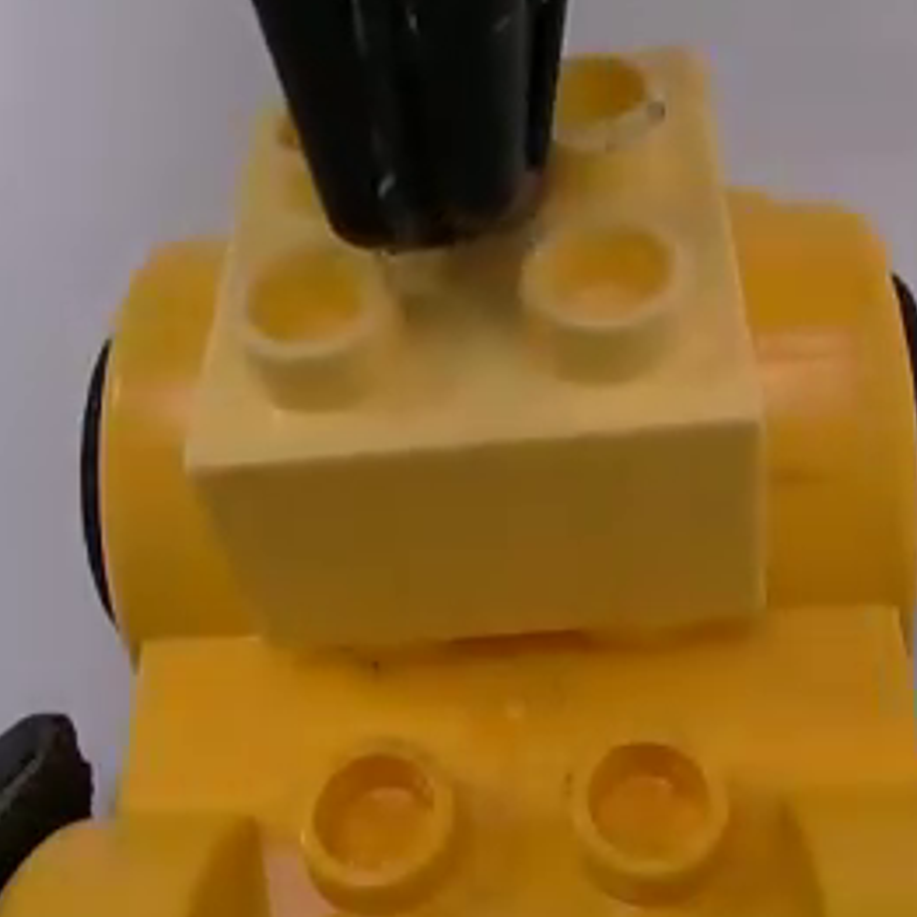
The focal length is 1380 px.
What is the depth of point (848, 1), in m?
0.171
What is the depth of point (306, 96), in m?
0.072
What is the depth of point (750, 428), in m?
0.078
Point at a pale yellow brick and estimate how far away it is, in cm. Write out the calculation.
Position in the image: (488, 516)
Edge pixels: (201, 374), (750, 335)
Apparent size = sqrt((750 - 201)**2 + (374 - 335)**2) = 550 px
Actual size ~ 3.2 cm
Depth = focal length * actual size / apparent size = 1380 * 3.2 / 550 = 8.0 cm
